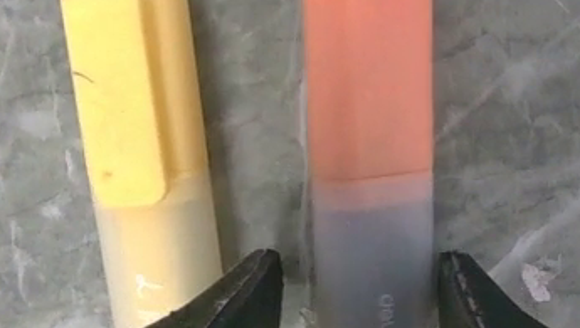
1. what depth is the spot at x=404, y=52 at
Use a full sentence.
The camera is separated from the spot at x=404, y=52 by 12.7 centimeters.
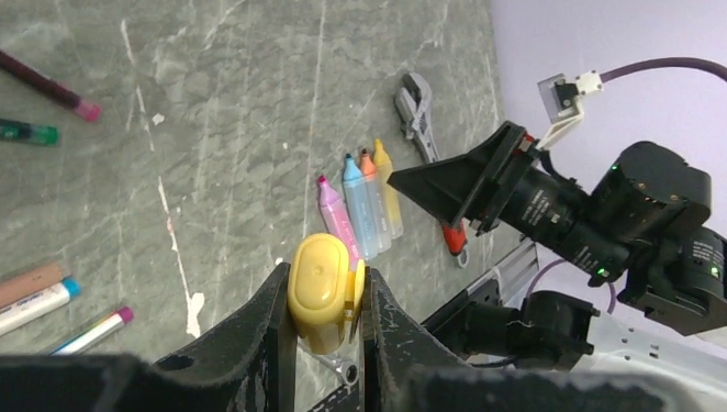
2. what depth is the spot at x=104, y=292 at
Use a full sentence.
The camera is separated from the spot at x=104, y=292 by 27.5 centimeters.
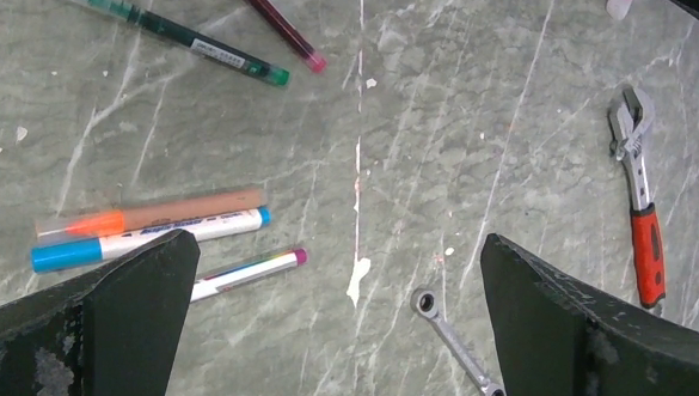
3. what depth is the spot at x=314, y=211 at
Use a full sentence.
The camera is separated from the spot at x=314, y=211 by 33.4 centimeters.
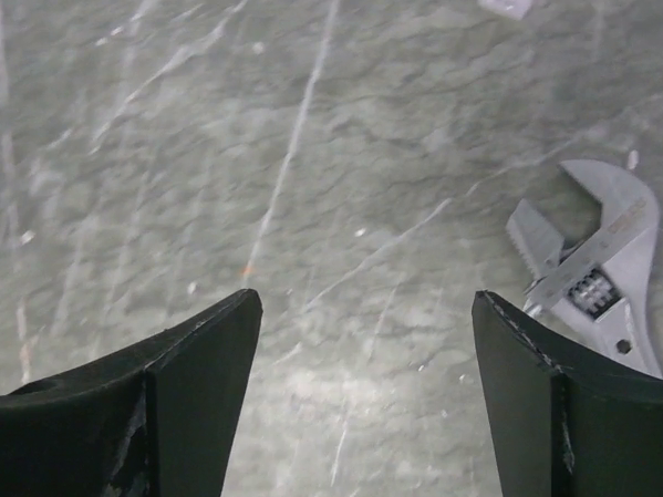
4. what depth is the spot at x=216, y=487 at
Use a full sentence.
The camera is separated from the spot at x=216, y=487 by 11.8 centimeters.
